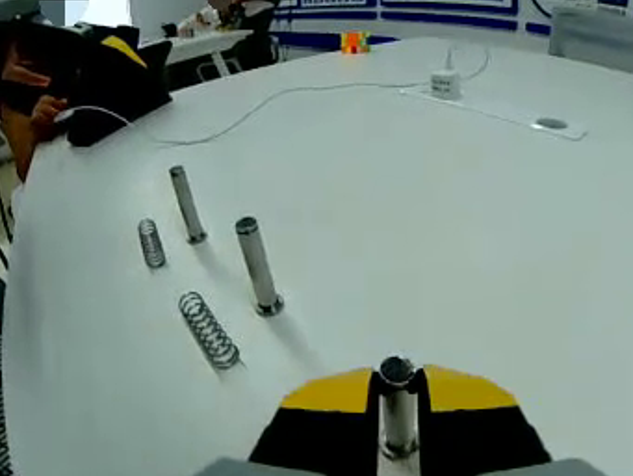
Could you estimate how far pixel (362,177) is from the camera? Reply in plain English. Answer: 0.342 m.
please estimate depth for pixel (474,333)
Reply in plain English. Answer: The depth is 0.186 m.
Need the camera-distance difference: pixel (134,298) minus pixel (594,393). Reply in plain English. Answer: Estimated 0.105 m.
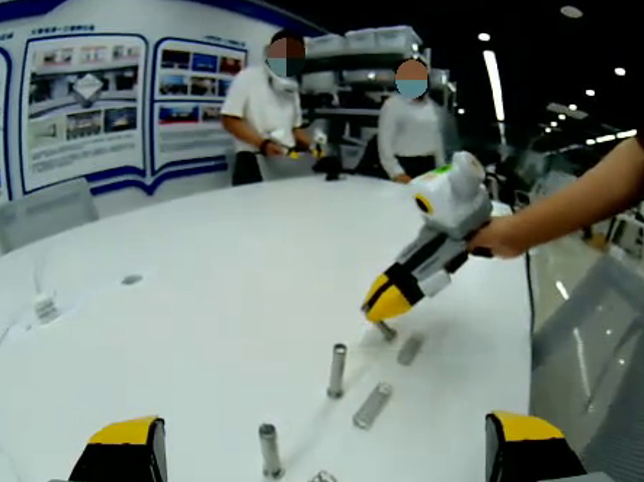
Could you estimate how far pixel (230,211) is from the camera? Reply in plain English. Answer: 0.925 m.
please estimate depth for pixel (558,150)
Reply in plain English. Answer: The depth is 3.839 m.
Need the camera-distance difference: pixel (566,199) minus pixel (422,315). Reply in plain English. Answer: Estimated -0.145 m.
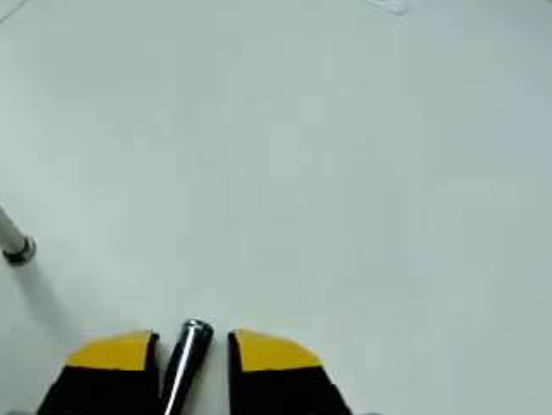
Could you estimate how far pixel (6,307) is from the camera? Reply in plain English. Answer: 0.118 m.
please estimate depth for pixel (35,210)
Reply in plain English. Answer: The depth is 0.148 m.
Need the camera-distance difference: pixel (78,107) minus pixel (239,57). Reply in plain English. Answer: Estimated -0.043 m.
